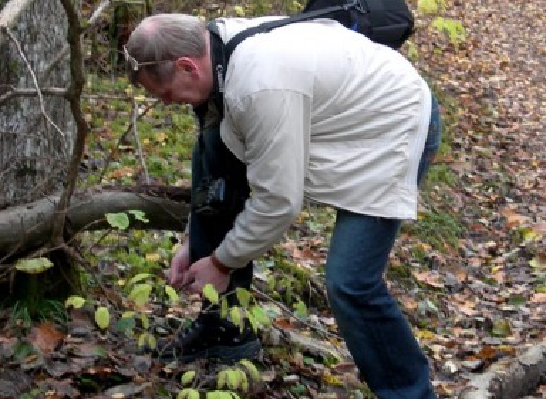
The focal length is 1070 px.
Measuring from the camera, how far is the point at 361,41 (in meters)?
4.28

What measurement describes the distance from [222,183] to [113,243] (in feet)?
4.60

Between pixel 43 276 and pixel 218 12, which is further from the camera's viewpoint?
pixel 218 12

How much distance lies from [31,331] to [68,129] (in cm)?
101

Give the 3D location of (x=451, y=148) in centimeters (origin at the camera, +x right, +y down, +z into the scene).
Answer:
(168, -48, 999)

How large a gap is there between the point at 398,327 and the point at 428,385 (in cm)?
34

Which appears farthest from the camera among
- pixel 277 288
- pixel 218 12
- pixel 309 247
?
pixel 218 12

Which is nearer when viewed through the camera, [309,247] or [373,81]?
[373,81]

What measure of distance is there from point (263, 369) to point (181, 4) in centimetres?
402

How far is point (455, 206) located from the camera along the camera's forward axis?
873 centimetres

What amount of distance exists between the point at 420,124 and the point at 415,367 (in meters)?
1.04

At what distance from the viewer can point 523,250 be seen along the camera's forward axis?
317 inches

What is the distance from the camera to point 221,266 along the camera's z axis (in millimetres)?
4323

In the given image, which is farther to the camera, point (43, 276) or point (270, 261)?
point (270, 261)

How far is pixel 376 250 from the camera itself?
4301 mm

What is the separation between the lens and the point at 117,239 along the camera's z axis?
18.8ft

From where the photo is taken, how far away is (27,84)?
4898 millimetres

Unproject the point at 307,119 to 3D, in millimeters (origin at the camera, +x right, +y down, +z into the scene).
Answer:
(132, -301, 4049)

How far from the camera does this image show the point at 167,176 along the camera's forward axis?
693 cm

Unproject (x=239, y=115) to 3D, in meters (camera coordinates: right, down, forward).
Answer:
(-0.12, -0.31, 4.01)

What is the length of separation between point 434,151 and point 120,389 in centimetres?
167

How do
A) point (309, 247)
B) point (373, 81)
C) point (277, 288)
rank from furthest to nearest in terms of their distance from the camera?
1. point (309, 247)
2. point (277, 288)
3. point (373, 81)

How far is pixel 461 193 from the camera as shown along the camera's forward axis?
903 centimetres
